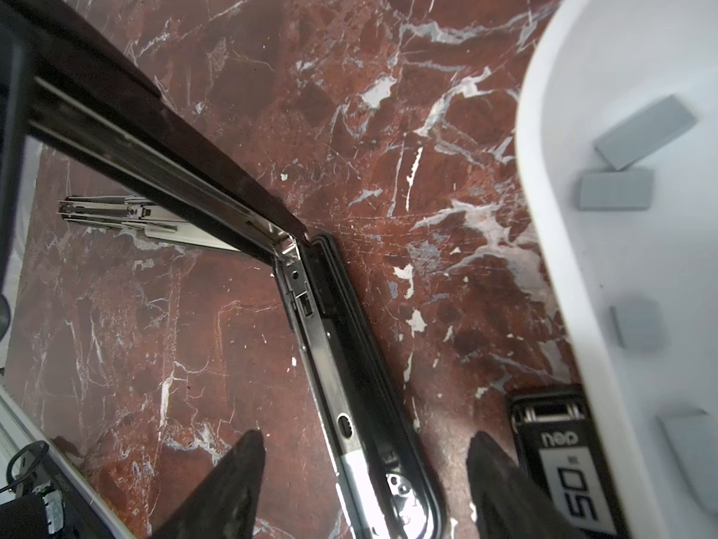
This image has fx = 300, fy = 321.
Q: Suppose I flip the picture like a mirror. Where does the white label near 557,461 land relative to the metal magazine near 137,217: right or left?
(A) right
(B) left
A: B
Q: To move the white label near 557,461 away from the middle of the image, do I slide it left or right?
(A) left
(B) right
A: B
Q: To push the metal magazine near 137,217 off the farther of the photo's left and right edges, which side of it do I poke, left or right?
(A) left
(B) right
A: A
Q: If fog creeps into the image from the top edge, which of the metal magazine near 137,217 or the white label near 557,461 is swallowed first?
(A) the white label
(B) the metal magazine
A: B
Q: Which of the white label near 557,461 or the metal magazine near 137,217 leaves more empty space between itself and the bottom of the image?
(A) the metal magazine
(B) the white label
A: A
